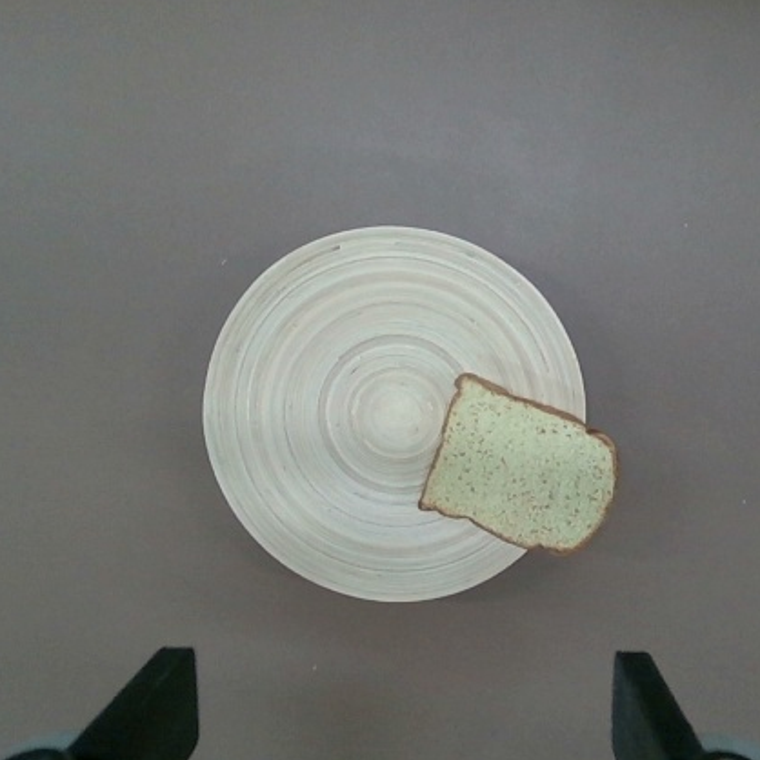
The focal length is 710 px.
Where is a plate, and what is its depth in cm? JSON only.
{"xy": [340, 355], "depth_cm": 57.0}
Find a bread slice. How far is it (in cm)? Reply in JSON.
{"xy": [522, 471], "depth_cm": 54.4}
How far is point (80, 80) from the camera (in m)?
0.55
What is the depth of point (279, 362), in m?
0.56
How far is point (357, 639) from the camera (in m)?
0.62
